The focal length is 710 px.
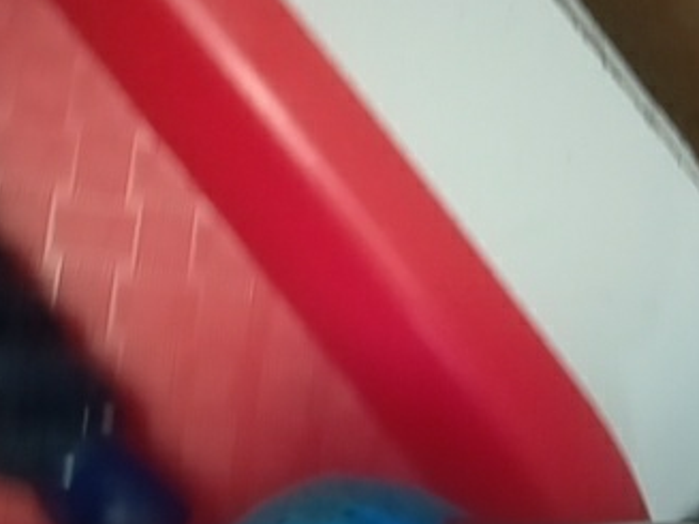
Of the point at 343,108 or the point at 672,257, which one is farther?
the point at 672,257

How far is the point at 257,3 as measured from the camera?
0.073 meters

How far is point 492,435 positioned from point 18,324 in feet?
0.166

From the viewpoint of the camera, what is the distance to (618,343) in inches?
4.08

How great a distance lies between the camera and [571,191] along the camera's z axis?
10.5 cm

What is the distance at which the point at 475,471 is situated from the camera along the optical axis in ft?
0.259

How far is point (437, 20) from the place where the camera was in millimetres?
104

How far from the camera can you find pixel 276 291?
85 mm

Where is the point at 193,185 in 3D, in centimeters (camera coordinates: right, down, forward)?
(-1.9, -0.9, 8.5)

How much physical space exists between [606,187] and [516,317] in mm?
41

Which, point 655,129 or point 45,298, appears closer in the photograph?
point 45,298

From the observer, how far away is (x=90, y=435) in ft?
0.225

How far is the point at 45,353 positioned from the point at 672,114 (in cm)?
10.5

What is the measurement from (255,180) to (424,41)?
40mm

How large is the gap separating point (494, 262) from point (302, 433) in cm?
3.7

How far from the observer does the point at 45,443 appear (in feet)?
0.217

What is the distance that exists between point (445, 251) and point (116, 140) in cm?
4.1

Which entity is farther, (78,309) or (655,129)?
(655,129)

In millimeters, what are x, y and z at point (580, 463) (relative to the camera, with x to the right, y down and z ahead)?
(25, 21, 75)

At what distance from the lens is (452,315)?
2.89 inches

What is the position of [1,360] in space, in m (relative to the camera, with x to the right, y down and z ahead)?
(-0.034, 0.009, 0.066)
